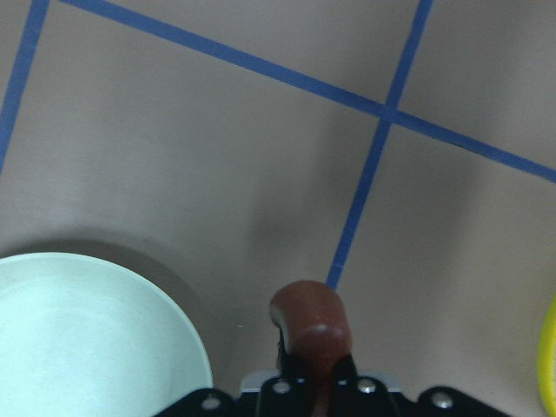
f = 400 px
Question: Measure the straight-line distance from point (x=316, y=372) to point (x=82, y=19). (in millimeters) Use a full sentence.
Answer: The direct distance between point (x=316, y=372) and point (x=82, y=19) works out to 254 millimeters.

Question: Which one is deeper in the image, point (x=264, y=349) or point (x=316, y=372)? Use a full sentence.
Answer: Given point (x=316, y=372) and point (x=264, y=349), the farther one from the lens is point (x=264, y=349).

Question: Is point (x=525, y=182) out past 200 millimeters from the camera? True or false?
Answer: true

Question: Work out how far point (x=347, y=260) is from the camera's viewpoint. (in millimeters) Use a full sentence.
Answer: From the lens, point (x=347, y=260) is about 304 millimeters away.

Question: How far is point (x=82, y=19) from me, looking through this camera? (in millimeters) Use a full sentence.
Answer: Looking through the camera, point (x=82, y=19) is about 256 millimeters away.

Question: Compute the norm of the vector from point (x=264, y=349) to point (x=89, y=381). (in millimeters) Use a full sentence.
Answer: The 3D distance between point (x=264, y=349) and point (x=89, y=381) comes to 123 millimeters.

Question: Q: distance between point (x=525, y=182) and point (x=347, y=260)? (in millimeters) Use a full sentence.
Answer: Point (x=347, y=260) lies at a distance from point (x=525, y=182) of about 157 millimeters.

